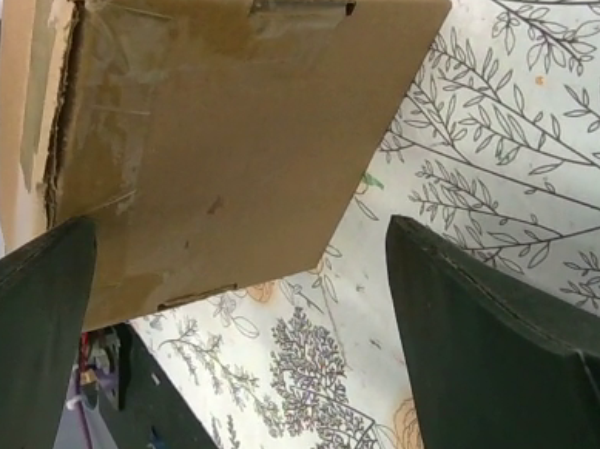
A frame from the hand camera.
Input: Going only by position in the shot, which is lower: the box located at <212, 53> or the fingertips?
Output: The fingertips
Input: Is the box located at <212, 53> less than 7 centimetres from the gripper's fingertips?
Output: Yes
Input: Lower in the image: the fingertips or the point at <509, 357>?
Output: The point at <509, 357>
